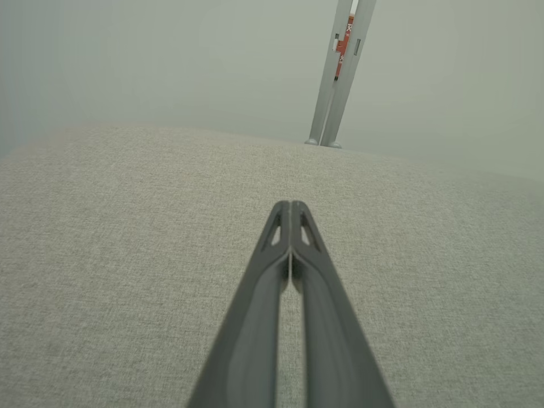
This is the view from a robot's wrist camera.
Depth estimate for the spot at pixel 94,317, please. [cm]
18.2 cm

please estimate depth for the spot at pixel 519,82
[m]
0.666 m

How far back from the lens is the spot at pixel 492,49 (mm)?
621 mm

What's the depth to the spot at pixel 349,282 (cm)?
22.1 cm

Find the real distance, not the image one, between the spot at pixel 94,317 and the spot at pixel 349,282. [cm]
18.2 cm

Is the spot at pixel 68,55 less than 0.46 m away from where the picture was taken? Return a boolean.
false

